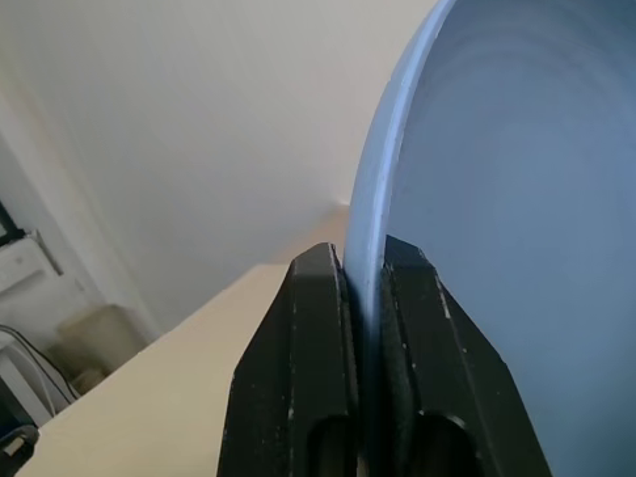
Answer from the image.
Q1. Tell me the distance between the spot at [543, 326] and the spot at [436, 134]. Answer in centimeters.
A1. about 7.1 cm

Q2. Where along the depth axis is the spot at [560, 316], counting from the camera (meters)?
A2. about 0.161 m

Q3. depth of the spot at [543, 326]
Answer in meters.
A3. about 0.155 m

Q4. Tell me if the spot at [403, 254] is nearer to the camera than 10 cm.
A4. yes

